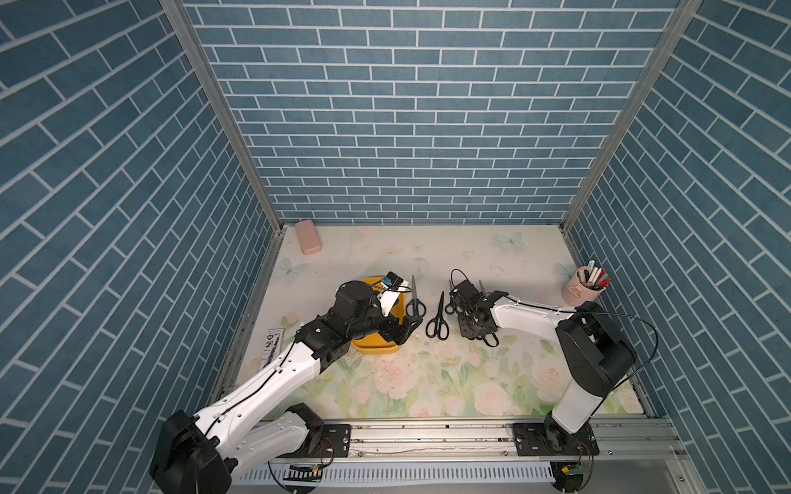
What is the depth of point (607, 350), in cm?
49.5
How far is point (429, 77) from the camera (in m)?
0.835
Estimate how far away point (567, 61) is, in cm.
81.3
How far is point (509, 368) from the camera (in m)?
0.875
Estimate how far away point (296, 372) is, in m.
0.497
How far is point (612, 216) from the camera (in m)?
0.993
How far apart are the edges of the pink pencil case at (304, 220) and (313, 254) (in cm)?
17.1
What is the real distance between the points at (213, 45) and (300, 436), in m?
0.962
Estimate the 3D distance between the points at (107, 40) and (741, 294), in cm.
131.2
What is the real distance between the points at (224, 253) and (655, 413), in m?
1.321
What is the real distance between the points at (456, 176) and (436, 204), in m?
0.145
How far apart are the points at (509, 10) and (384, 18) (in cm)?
30.0
